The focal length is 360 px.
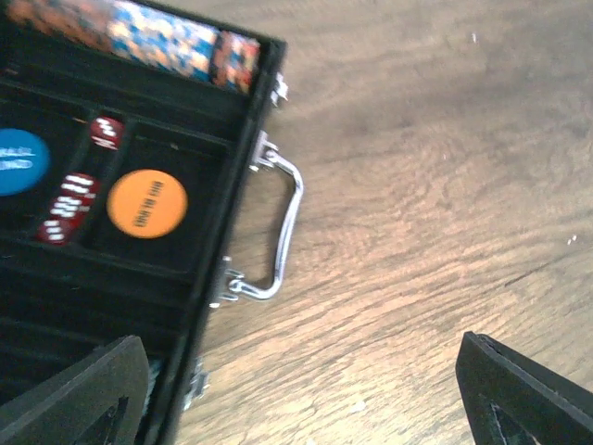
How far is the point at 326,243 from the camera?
26.9 centimetres

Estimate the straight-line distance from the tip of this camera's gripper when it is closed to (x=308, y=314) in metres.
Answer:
0.156

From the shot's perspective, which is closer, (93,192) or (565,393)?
(565,393)

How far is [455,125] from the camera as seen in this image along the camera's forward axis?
1.088ft

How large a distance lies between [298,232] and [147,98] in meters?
0.150

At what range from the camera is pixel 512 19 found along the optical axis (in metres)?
0.401

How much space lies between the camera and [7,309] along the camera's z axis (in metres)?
0.205

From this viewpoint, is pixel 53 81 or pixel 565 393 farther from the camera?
pixel 53 81

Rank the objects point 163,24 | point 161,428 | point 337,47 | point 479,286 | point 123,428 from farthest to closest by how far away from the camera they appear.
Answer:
point 337,47 > point 479,286 > point 163,24 > point 161,428 > point 123,428

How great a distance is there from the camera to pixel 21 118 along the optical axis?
248 millimetres

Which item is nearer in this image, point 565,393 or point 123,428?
point 565,393

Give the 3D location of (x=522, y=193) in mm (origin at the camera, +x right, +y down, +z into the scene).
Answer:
(197, -29, 320)

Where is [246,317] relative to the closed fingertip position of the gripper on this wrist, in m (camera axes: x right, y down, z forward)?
(-0.037, 0.026, 0.146)

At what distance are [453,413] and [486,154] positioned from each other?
0.719ft

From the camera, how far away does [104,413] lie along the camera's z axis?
0.078 meters

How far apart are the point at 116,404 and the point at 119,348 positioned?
12mm

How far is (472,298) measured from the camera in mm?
276

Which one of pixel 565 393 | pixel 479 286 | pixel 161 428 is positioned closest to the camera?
pixel 565 393

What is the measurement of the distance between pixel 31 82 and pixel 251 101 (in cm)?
15.7

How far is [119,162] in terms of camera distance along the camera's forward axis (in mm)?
246

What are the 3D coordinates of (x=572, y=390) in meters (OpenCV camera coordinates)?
(0.047, 0.029, 0.062)

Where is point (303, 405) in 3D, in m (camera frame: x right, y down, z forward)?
(0.002, 0.114, 0.229)

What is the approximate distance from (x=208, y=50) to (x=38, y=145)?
133 millimetres

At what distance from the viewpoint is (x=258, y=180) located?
276mm

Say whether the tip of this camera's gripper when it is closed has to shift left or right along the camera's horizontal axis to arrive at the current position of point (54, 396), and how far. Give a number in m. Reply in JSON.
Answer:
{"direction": "left", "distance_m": 0.044}

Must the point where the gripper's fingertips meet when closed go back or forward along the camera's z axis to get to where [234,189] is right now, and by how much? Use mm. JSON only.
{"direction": "forward", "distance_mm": 130}

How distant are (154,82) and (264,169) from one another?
0.104 meters
